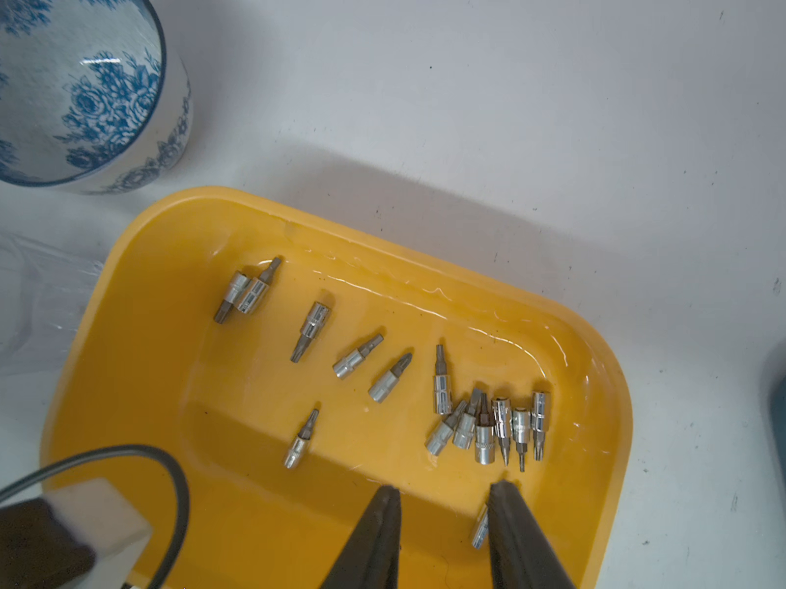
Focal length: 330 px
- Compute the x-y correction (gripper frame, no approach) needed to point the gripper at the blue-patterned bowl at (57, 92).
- Move the gripper 22.7 cm left and 10.6 cm up.
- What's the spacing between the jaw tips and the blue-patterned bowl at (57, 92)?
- Looks like 30.5 cm.
